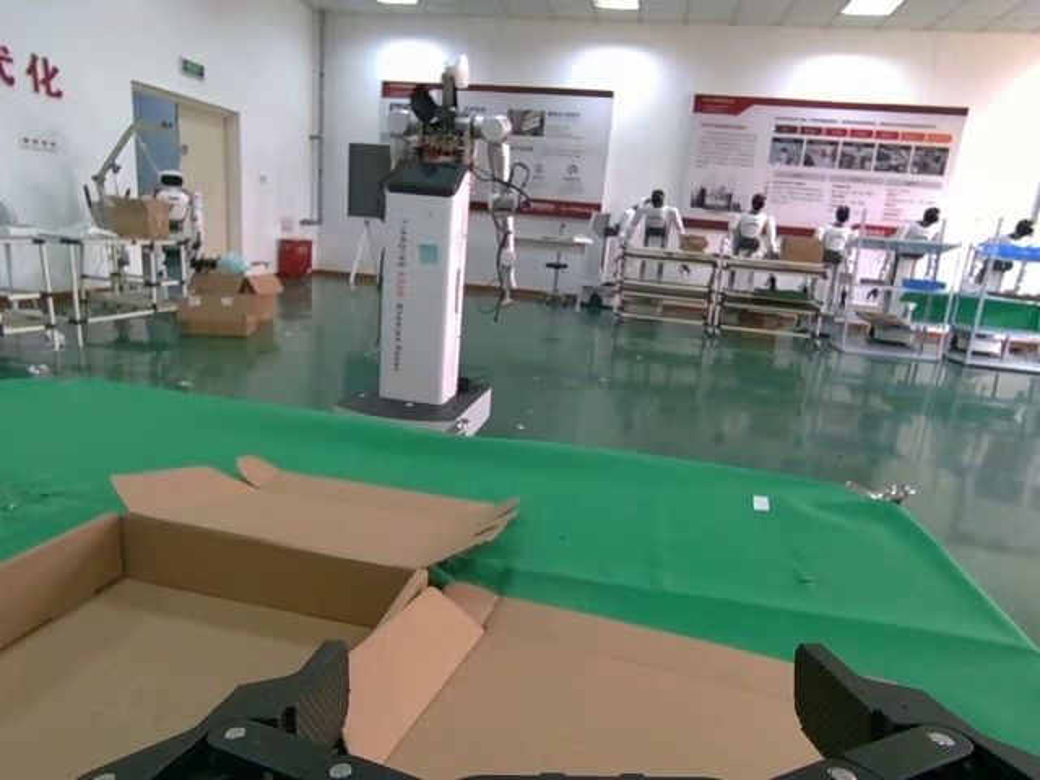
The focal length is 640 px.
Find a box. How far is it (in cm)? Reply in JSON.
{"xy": [225, 304], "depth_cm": 478.8}
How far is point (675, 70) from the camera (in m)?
6.190
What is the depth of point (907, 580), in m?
0.546
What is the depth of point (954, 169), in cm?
589.2
